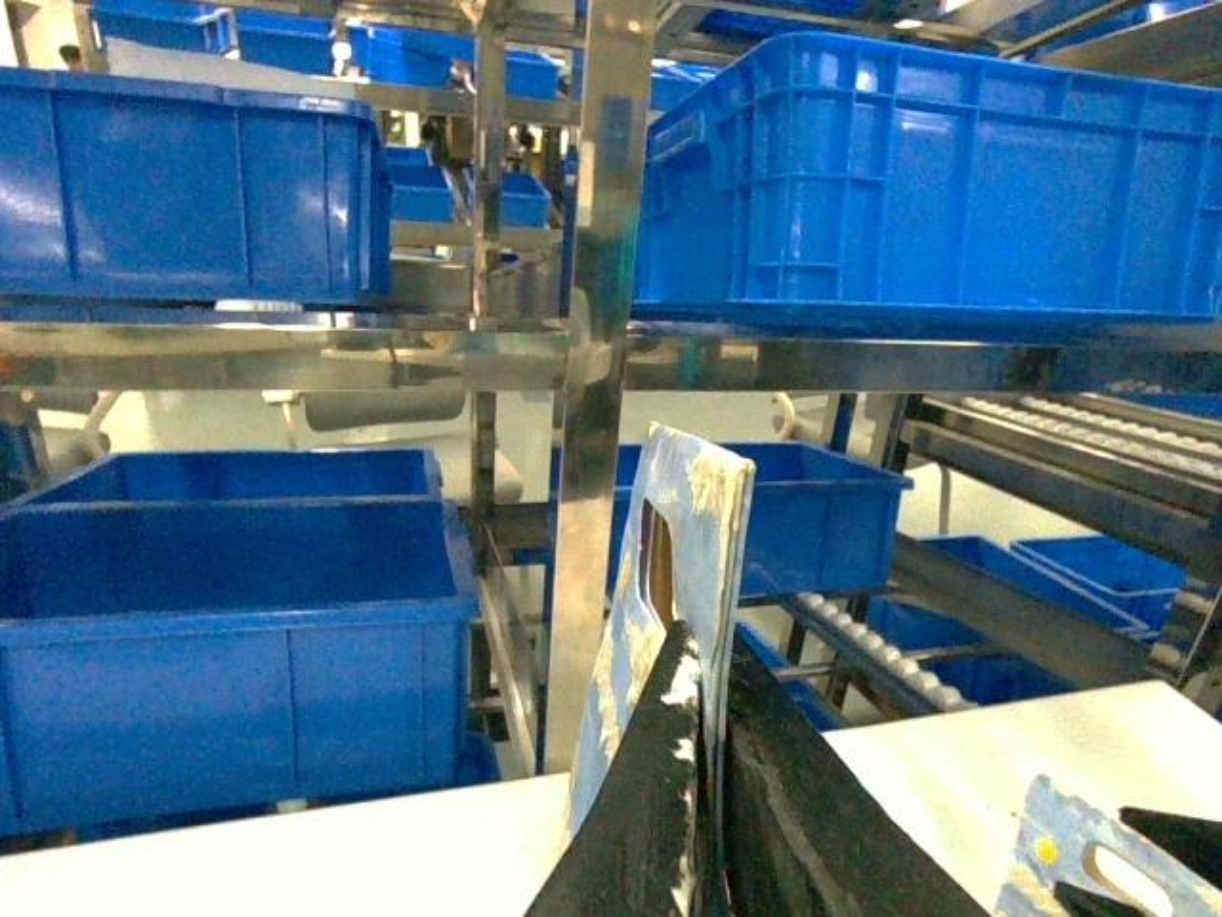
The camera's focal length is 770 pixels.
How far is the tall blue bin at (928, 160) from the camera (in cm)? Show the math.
True size ≈ 17.2 cm
Opposite edges: (928, 50), (928, 319)
Size in pixels = 319 - 50 = 269 px
Depth = focal length · true size / size in pixels = 770 · 17.2 / 269 = 49.2 cm
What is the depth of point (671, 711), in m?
0.079
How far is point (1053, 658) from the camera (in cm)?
97.6
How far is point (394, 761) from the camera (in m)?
0.654
